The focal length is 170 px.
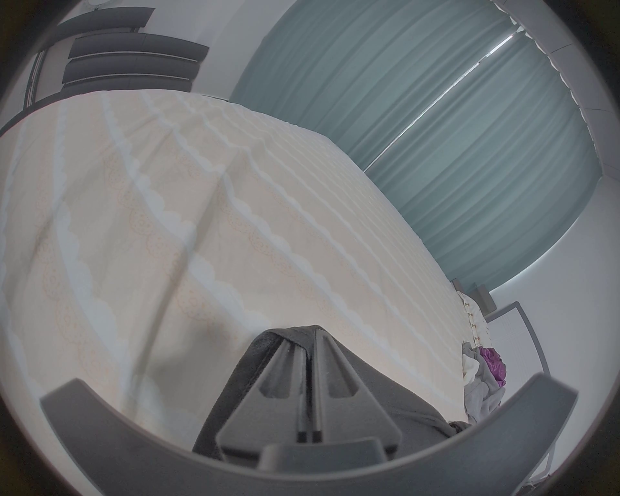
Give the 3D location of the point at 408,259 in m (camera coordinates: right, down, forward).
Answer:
(0.297, 0.035, 0.455)

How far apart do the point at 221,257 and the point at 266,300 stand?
1.87 inches

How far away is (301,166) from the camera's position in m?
0.33

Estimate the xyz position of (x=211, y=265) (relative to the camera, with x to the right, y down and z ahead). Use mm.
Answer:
(-71, 13, 110)

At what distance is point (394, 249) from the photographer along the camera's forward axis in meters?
0.41

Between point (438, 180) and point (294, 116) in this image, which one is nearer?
point (438, 180)

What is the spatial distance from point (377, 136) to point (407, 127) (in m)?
0.24

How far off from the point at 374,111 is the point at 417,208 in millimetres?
852

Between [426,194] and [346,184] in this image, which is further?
[426,194]

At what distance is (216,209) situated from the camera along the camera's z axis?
0.14 meters

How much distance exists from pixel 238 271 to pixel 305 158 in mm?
360

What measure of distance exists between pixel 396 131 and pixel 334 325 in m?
1.45

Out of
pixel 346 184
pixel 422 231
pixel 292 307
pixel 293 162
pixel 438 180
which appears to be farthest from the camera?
pixel 422 231

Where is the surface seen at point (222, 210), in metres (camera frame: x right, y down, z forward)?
(-0.080, -0.034, 0.142)

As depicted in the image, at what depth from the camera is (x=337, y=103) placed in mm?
1100

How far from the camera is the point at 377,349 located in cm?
16.6

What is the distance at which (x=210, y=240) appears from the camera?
119 millimetres

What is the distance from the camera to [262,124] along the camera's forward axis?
0.36 meters

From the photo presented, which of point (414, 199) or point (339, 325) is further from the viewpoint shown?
point (414, 199)

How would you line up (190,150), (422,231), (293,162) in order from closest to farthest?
(190,150), (293,162), (422,231)

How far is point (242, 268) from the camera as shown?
0.411 feet

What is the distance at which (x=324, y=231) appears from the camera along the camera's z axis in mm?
233

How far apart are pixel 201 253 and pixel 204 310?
42 mm
